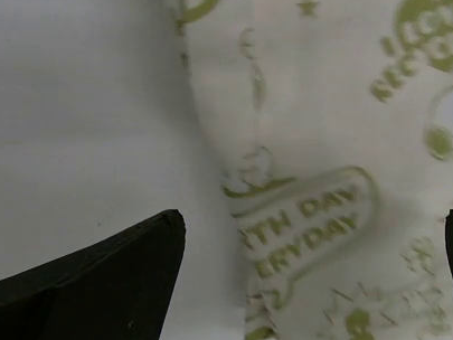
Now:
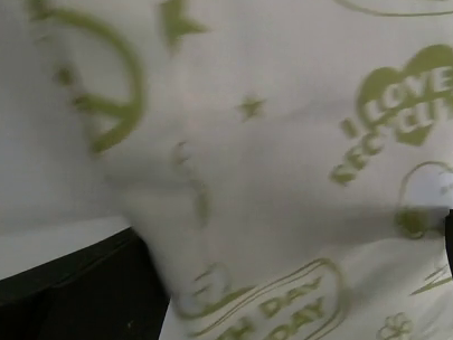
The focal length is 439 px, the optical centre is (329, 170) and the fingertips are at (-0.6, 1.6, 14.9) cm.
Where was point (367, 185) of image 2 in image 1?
[402, 103]
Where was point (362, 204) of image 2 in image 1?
[397, 120]
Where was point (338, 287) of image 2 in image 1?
[370, 199]
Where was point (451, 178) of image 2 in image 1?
out of view
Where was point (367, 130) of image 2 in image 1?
[404, 51]
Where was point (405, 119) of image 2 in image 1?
[438, 46]
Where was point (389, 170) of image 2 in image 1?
[422, 92]
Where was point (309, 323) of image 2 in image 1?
[342, 234]
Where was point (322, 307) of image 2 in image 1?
[355, 221]
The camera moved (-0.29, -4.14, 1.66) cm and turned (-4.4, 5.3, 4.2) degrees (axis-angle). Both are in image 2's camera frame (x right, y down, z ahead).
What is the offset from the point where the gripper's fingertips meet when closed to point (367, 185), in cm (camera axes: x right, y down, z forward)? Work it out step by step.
Same point in image 1: (402, 103)
Lens distortion: small
Corrected for the turn = (402, 103) rotated by (4.4, -5.3, -4.2) degrees = (355, 65)
Disparity in y = 65 − 185 = -120 px
Pixels from centre = 65 − 170 = -105 px
Depth = (focal length × move down − pixels from centre × move ahead) ÷ disparity = (439 × (-4.14) − (-105) × 1.66) ÷ (-120) = (-1817.46 − (-174.3)) ÷ (-120) = -1643.16 ÷ (-120) = 13.7 cm
Right of the camera = (x − centre x) × depth ÷ focal length = (367 − 329) × 13.7 ÷ 439 = 1.2 cm
Down from the camera = (y − centre y) × depth ÷ focal length = (185 − 170) × 13.7 ÷ 439 = 0.5 cm
Offset = (right, down, depth) − fingertips = (1.2, 0.5, 13.7) − (-0.6, 1.6, 14.9) = (1.8, -1.1, -1.2) cm
Would the fingertips close on that exact spot? maybe
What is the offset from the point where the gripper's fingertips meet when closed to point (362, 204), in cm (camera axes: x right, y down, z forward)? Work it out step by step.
Same point in image 1: (397, 120)
Lens distortion: small
Corrected for the turn = (397, 120) rotated by (4.4, -5.3, -4.2) degrees = (351, 83)
Disparity in y = 83 − 204 = -121 px
Pixels from centre = 83 − 170 = -87 px
Depth = (focal length × move down − pixels from centre × move ahead) ÷ disparity = (439 × (-4.14) − (-87) × 1.66) ÷ (-121) = (-1817.46 − (-144.42)) ÷ (-121) = -1673.04 ÷ (-121) = 13.8 cm
Right of the camera = (x − centre x) × depth ÷ focal length = (362 − 329) × 13.8 ÷ 439 = 1.0 cm
Down from the camera = (y − centre y) × depth ÷ focal length = (204 − 170) × 13.8 ÷ 439 = 1.1 cm
Offset = (right, down, depth) − fingertips = (1.0, 1.1, 13.8) − (-0.6, 1.6, 14.9) = (1.6, -0.5, -1.1) cm
Would the fingertips close on that exact spot? maybe
